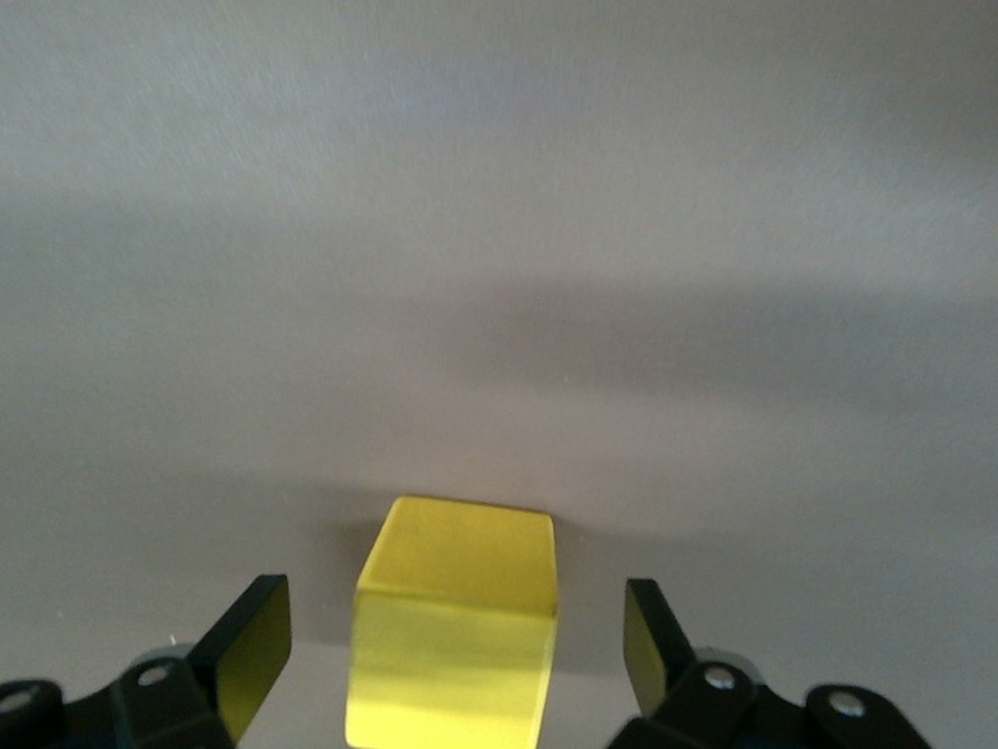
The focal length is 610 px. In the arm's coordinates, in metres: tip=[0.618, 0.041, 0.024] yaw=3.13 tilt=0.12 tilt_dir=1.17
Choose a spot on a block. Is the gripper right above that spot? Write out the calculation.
Block: at (456, 601)
Spot straight below the gripper: (463, 596)
Gap right in the image ≈ 0.000 m
Gap up in the image ≈ 0.009 m
Image right, in the arm's axes = (cos(yaw), sin(yaw)) = (cos(3.13), sin(3.13)) = (-1.000, 0.012)
Image up, in the arm's axes = (-sin(yaw), cos(yaw)) = (-0.012, -1.000)
Move = gap right × image right + gap up × image up = 0.000 × (-1.000, 0.012) + 0.009 × (-0.012, -1.000) = (0.000, -0.009) m
New position = tip + move = (0.618, 0.041) + (0.000, -0.009) = (0.618, 0.032) m
Distance to move = √(0.000² + (-0.009)²) = 0.009 m
Lined up (within 0.02 m)? 0.009 < 0.02, so yes
